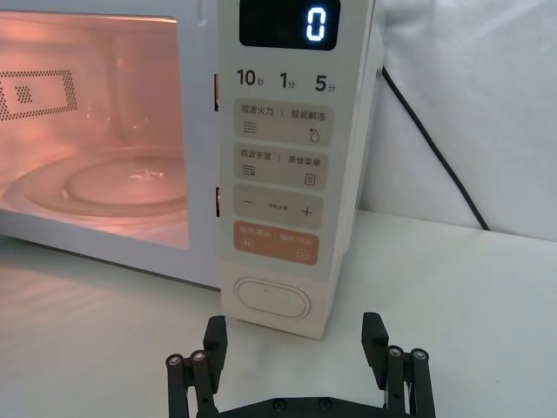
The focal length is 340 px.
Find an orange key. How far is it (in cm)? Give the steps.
Pixel: (276, 246)
Edges: (233, 234), (318, 251)
Span in the image = sqrt((318 - 233)**2 + (251 - 234)**2) = 87 px
Actual span ~ 5.9 cm
Distance from the camera = focal length * actual span / span in the image = 340 * 5.9 / 87 = 23.1 cm
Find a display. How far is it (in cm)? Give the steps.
Pixel: (289, 23)
Edges: (239, 25), (338, 25)
Span in the image = 338 - 239 = 99 px
Actual span ~ 5.3 cm
Distance from the camera = focal length * actual span / span in the image = 340 * 5.3 / 99 = 18.2 cm
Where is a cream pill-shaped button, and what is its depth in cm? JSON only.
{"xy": [271, 300], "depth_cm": 25.2}
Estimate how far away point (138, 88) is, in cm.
53.5
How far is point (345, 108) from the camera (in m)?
0.18
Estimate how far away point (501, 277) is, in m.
0.37
